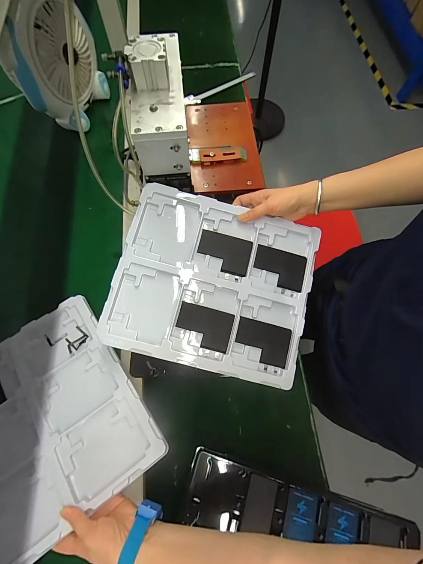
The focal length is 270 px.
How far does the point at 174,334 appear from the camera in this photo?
0.433 metres

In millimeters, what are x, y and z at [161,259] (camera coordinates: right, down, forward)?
(-84, -38, 451)

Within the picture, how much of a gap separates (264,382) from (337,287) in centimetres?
19.5

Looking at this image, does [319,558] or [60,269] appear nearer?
[319,558]

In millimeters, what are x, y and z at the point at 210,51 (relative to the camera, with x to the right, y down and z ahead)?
(-6, -850, 1002)

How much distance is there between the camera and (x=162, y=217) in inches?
18.46

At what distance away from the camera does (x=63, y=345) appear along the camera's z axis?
482mm

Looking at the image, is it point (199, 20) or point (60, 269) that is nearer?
point (60, 269)

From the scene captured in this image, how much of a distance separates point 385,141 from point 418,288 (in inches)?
85.85

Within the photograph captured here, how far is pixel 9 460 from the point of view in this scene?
398 mm

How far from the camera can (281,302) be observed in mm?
453

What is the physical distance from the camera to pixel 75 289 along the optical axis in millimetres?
593

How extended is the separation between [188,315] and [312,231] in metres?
0.258

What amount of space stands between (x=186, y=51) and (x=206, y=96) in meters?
0.453

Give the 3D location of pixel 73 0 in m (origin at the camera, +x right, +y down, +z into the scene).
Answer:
(-0.311, -0.636, 0.614)

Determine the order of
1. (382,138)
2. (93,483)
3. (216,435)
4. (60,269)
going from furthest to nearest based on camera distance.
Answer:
(382,138) > (60,269) > (216,435) > (93,483)

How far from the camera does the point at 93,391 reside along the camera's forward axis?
0.437 meters

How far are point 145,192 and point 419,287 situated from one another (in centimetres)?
40.3

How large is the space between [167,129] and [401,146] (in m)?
2.097

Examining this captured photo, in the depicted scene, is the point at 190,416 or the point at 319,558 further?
the point at 190,416

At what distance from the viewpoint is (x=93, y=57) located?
27.65 inches

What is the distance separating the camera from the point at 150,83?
1.344ft

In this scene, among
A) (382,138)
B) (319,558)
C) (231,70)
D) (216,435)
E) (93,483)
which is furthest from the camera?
(382,138)
